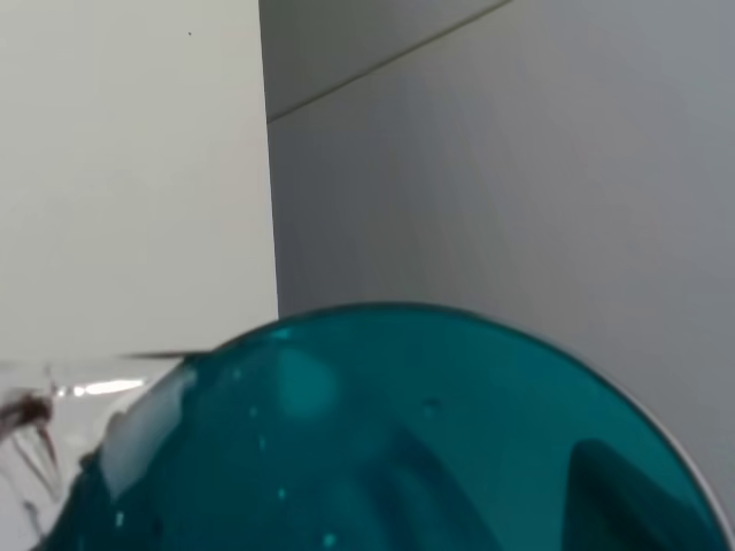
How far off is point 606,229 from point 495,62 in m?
0.120

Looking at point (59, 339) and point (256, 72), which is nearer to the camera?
point (59, 339)

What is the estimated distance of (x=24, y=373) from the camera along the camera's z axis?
0.806 ft

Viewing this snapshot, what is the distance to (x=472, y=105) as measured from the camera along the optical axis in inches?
16.16

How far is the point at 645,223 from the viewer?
34.8 centimetres

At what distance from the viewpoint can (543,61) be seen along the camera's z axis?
389 millimetres

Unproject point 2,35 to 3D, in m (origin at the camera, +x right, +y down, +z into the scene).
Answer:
(-0.136, -0.090, 0.261)

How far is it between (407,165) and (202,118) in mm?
141

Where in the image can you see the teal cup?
(379, 448)

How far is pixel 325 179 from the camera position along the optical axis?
0.465 metres

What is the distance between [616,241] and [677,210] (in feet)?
0.103

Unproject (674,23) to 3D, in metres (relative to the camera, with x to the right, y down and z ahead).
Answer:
(0.153, -0.128, 0.355)

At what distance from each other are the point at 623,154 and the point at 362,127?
0.547 ft

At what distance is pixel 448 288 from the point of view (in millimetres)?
406

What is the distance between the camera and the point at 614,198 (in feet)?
1.176

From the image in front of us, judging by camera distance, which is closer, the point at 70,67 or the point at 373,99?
the point at 70,67

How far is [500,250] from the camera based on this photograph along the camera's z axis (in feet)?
1.282
